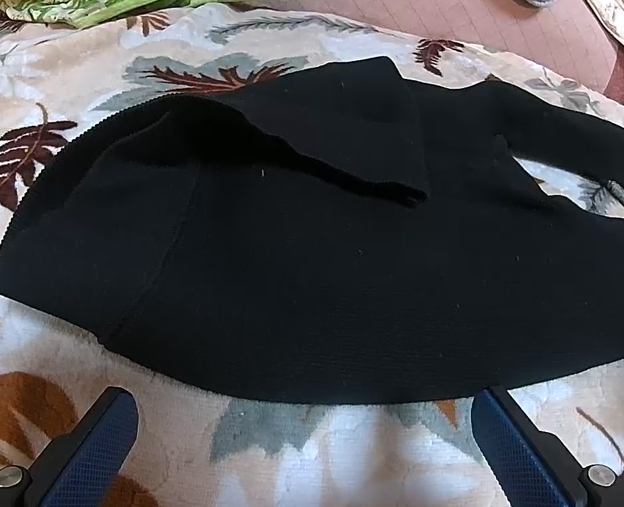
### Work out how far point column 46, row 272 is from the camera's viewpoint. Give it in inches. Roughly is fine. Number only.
5

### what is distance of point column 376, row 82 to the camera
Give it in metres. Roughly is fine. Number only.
0.26

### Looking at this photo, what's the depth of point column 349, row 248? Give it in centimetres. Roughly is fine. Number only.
18

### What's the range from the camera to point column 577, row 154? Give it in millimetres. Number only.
306

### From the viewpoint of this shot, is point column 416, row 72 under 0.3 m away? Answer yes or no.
no

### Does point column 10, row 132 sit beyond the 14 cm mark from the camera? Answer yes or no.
yes

